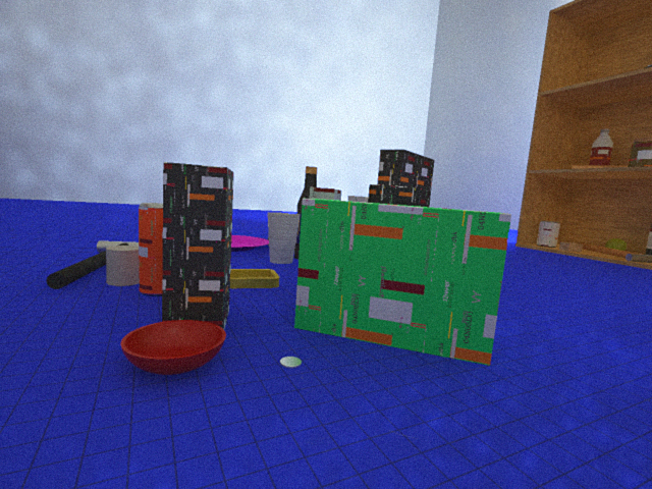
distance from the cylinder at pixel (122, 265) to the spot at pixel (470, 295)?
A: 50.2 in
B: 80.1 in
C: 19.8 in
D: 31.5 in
C
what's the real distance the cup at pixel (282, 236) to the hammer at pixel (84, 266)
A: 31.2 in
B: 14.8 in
B
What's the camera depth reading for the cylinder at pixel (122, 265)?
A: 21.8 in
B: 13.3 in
A
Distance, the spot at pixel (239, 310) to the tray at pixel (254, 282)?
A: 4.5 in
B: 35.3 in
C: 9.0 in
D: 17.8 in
A
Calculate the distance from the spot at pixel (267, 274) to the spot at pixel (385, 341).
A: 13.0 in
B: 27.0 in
A
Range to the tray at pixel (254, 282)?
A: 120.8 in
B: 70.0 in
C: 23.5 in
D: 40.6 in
C
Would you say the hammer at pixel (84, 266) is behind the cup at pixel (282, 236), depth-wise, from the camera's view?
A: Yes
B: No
B
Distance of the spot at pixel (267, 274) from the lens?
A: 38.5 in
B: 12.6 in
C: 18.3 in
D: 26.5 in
D
